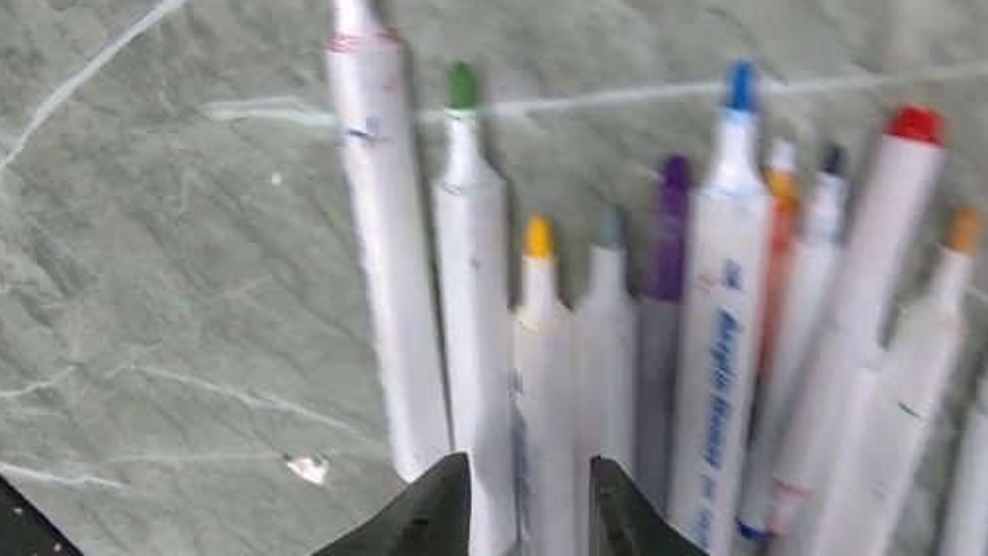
In this wrist-cam shot, is the white pen at (x=366, y=55) on the left or the right side of the fingers? Tell me briefly.
Answer:
Should be left.
Along the gripper's forward direction, how far do the fingertips have left to the pink cap at (x=918, y=124)? (in millimeters) Tell me briefly.
Answer:
Approx. 32 millimetres.
How far left or right should I steer the arm to line up with the green cap at (x=462, y=85)? (in millimeters) Tell me briefly.
Answer:
About 10 millimetres to the left, I think.
The pink cap at (x=918, y=124), left or right of the fingertips, and how much? (in millimeters) Answer in a sentence.
Answer:
It's 65 millimetres to the right.
Approach-axis distance from fingertips to the white pen at (x=366, y=55), please. (in millimeters) Tell me briefly.
Answer:
Approximately 42 millimetres.
From the tips of the fingers, how far forward along the approach axis is the green cap at (x=462, y=85)? (in millimeters) Tell me briefly.
Answer:
The green cap at (x=462, y=85): 42 millimetres.
